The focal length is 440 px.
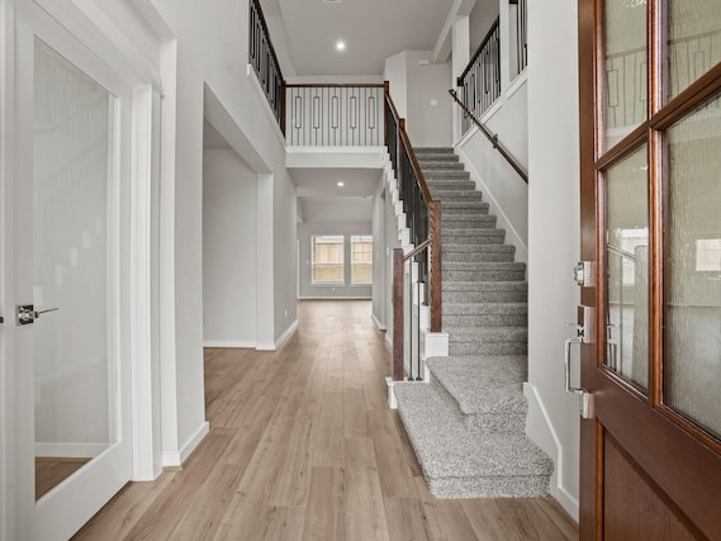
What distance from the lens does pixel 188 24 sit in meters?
2.55

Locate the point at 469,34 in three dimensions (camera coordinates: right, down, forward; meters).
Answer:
(1.72, -3.73, 7.11)

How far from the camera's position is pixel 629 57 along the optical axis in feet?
3.23

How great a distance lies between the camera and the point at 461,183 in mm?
5912

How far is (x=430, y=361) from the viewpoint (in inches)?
131

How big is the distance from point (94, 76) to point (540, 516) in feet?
8.99

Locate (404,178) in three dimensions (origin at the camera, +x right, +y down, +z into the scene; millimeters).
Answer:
(484, -1017, 4914)

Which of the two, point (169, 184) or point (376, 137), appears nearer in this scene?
point (169, 184)

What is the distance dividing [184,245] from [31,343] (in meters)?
1.14

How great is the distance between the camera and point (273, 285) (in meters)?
5.74

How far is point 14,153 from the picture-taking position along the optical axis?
56.1 inches

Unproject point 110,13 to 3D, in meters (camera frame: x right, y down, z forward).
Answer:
(-1.07, -1.10, 1.86)

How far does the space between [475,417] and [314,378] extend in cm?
220

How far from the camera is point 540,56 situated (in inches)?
90.5

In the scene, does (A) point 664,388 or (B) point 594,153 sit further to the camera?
(B) point 594,153

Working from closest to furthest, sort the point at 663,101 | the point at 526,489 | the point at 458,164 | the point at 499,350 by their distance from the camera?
the point at 663,101, the point at 526,489, the point at 499,350, the point at 458,164

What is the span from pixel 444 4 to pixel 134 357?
683 cm

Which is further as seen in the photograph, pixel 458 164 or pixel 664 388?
pixel 458 164

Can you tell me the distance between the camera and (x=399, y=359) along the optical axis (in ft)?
11.9

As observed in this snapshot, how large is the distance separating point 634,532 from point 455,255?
3.66 m

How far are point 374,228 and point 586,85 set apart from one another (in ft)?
26.7

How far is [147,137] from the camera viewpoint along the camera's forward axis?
222 centimetres

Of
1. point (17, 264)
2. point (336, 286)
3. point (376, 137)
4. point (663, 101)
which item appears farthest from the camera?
point (336, 286)
